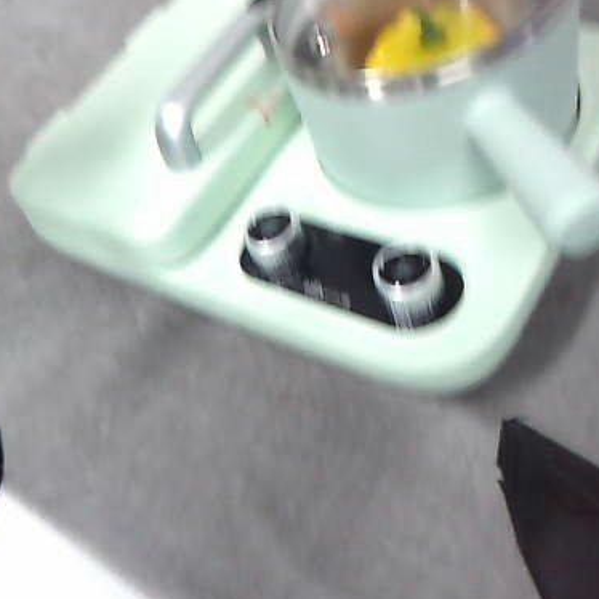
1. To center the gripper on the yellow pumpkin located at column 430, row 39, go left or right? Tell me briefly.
Right, judging by the image.
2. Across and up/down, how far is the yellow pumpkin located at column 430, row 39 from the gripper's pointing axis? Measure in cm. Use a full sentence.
It's 9.6 centimetres right and 4.9 centimetres up in the gripper's frame.
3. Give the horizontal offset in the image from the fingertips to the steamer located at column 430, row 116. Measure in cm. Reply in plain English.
8.6 centimetres right to line up with the steamer located at column 430, row 116.
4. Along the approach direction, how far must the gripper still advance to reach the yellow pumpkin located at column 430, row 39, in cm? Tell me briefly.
Approx. 30.3 centimetres.
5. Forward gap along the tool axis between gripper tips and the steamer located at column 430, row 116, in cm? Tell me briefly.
The steamer located at column 430, row 116: 24.5 centimetres.
